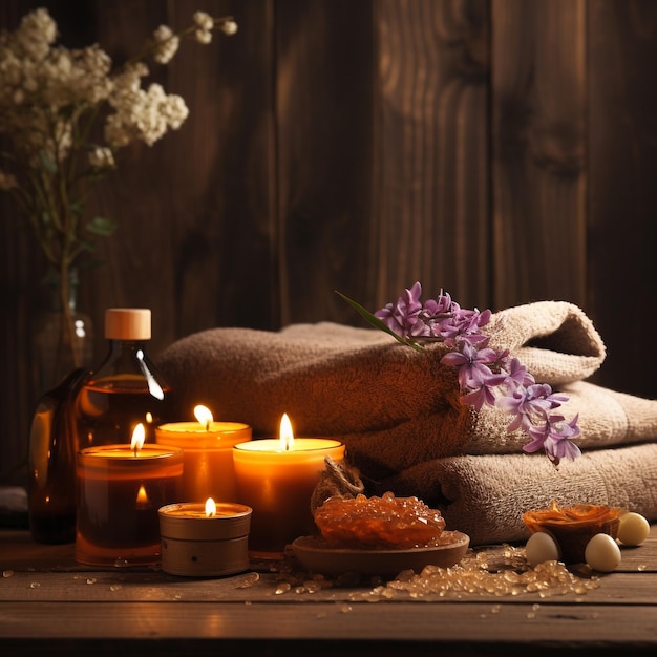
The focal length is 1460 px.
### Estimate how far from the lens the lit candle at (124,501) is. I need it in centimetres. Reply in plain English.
Looking through the camera, the lit candle at (124,501) is about 98.2 centimetres away.

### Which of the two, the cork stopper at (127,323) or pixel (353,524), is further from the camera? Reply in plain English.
Of the cork stopper at (127,323) and pixel (353,524), the one sitting further away is the cork stopper at (127,323).

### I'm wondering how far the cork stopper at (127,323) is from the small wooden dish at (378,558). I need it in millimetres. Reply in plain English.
The small wooden dish at (378,558) and the cork stopper at (127,323) are 274 millimetres apart.

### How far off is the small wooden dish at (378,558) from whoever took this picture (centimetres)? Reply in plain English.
In this image, the depth of the small wooden dish at (378,558) is roughly 93.2 centimetres.

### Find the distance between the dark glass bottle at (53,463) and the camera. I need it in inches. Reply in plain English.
The depth of the dark glass bottle at (53,463) is 42.4 inches.

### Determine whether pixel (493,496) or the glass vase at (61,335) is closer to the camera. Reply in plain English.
Comparing pixel (493,496) and the glass vase at (61,335), the smaller distance from the camera belongs to pixel (493,496).

